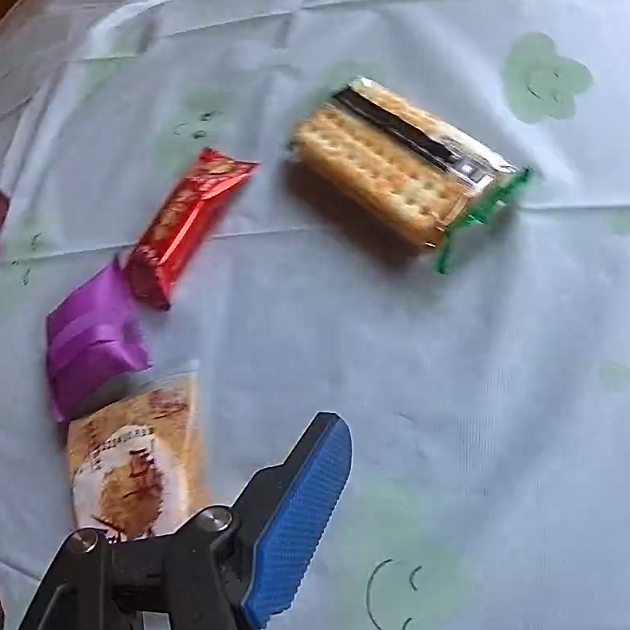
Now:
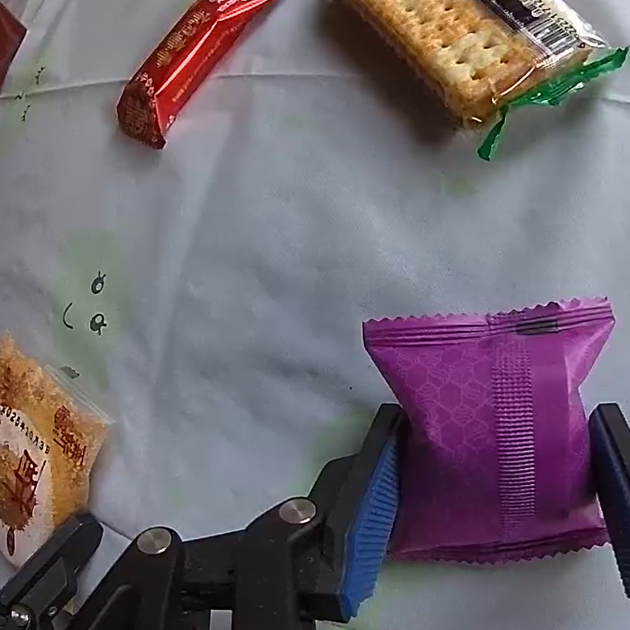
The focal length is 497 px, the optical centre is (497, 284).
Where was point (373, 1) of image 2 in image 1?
[331, 163]
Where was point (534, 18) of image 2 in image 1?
[457, 158]
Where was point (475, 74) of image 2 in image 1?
[422, 210]
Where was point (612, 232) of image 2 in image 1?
[546, 307]
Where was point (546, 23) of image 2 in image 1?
[466, 161]
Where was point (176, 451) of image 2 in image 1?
hidden
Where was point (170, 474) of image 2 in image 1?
hidden
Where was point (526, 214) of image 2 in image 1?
[479, 308]
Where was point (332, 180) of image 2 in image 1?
[326, 309]
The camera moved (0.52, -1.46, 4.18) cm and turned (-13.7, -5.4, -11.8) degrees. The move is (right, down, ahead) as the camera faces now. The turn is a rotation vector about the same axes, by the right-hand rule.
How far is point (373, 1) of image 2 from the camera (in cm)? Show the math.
In image 1: (331, 163)
Lens distortion: too large to triangulate
Depth ≈ 13.7 cm
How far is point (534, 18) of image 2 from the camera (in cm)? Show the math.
In image 1: (457, 158)
Lens distortion: too large to triangulate
Depth ≈ 13.2 cm
